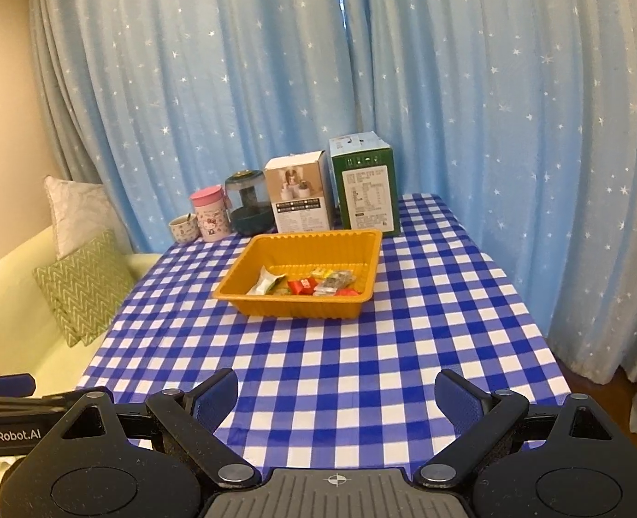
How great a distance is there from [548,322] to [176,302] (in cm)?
130.5

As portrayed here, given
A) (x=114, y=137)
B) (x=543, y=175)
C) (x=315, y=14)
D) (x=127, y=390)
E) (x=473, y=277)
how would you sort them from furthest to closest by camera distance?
1. (x=114, y=137)
2. (x=543, y=175)
3. (x=315, y=14)
4. (x=473, y=277)
5. (x=127, y=390)

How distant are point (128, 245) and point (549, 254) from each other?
1799 mm

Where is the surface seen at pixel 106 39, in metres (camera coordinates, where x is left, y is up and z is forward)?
(0.910, 0.957, 1.040)

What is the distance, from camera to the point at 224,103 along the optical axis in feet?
3.442

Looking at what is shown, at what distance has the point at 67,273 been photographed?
1151 mm

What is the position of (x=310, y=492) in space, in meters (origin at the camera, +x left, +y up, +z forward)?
(0.002, -0.039, 0.049)

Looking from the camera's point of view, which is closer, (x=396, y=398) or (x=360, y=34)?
(x=396, y=398)

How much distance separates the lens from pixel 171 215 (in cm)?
142.3

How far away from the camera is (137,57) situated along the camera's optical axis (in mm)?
1032

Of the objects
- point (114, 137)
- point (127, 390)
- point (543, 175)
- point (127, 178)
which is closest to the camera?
point (127, 390)

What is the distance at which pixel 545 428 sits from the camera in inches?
2.73

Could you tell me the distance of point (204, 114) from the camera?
1.098 m

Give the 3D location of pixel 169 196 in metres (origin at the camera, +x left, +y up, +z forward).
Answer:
(0.626, 0.270, 1.342)

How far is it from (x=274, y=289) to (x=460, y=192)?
0.665 meters

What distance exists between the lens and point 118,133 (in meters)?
1.265

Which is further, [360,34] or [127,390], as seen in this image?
[360,34]

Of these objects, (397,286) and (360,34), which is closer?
(397,286)

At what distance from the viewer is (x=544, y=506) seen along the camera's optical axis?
3.7 centimetres

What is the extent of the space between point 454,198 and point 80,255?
56.91 inches

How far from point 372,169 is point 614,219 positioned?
2.603ft

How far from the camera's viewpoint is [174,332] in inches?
23.76

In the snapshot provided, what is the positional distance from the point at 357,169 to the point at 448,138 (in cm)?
40.5
